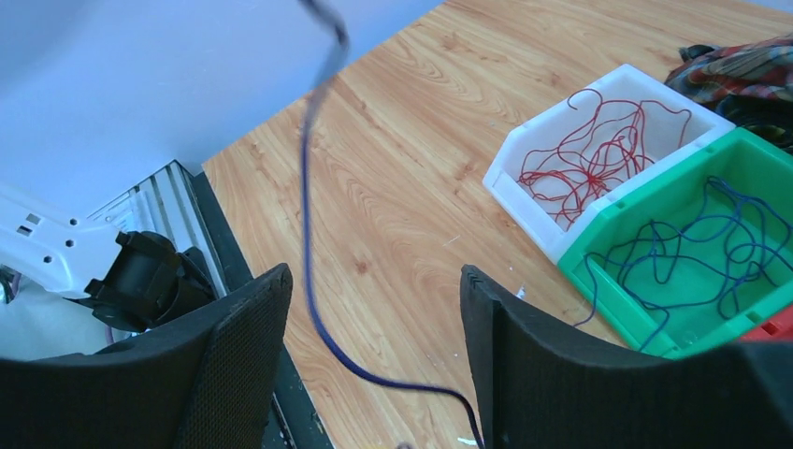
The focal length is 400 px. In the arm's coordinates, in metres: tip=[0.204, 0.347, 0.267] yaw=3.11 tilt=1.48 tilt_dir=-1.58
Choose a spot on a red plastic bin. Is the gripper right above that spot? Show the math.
Red plastic bin: at (767, 329)
Going straight down, the gripper lands at: (462, 406)
Gap right in the image ≈ 0.205 m
Gap up in the image ≈ 0.022 m
Image right, in the arm's axes = (cos(yaw), sin(yaw)) = (cos(3.11), sin(3.11)) = (-1.000, 0.032)
Image up, in the arm's axes = (-sin(yaw), cos(yaw)) = (-0.032, -1.000)
Move = gap right × image right + gap up × image up = 0.205 × (-1.000, 0.032) + 0.022 × (-0.032, -1.000) = (-0.206, -0.015) m
New position = tip + move = (0.204, 0.347) + (-0.206, -0.015) = (-0.002, 0.332) m
Length of the move = √((-0.206)² + (-0.015)²) = 0.207 m
Lined up (within 0.02 m)? 0.207 ≥ 0.02, so no
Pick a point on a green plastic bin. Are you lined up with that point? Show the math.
Green plastic bin: at (742, 159)
Going straight down, the gripper lands at: (462, 406)
Gap right in the image ≈ 0.258 m
Gap up in the image ≈ 0.167 m
Image right, in the arm's axes = (cos(yaw), sin(yaw)) = (cos(3.11), sin(3.11)) = (-1.000, 0.032)
Image up, in the arm's axes = (-sin(yaw), cos(yaw)) = (-0.032, -1.000)
Move = gap right × image right + gap up × image up = 0.258 × (-1.000, 0.032) + 0.167 × (-0.032, -1.000) = (-0.263, -0.159) m
New position = tip + move = (0.204, 0.347) + (-0.263, -0.159) = (-0.059, 0.188) m
Length of the move = √((-0.263)² + (-0.159)²) = 0.307 m
Lined up (within 0.02 m)? 0.307 ≥ 0.02, so no
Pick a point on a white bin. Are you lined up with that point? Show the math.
White bin: at (626, 84)
Going straight down, the gripper lands at: (462, 406)
Gap right in the image ≈ 0.198 m
Gap up in the image ≈ 0.273 m
Image right, in the arm's axes = (cos(yaw), sin(yaw)) = (cos(3.11), sin(3.11)) = (-1.000, 0.032)
Image up, in the arm's axes = (-sin(yaw), cos(yaw)) = (-0.032, -1.000)
Move = gap right × image right + gap up × image up = 0.198 × (-1.000, 0.032) + 0.273 × (-0.032, -1.000) = (-0.207, -0.267) m
New position = tip + move = (0.204, 0.347) + (-0.207, -0.267) = (-0.003, 0.080) m
Length of the move = √((-0.207)² + (-0.267)²) = 0.338 m
Lined up (within 0.02 m)? 0.338 ≥ 0.02, so no
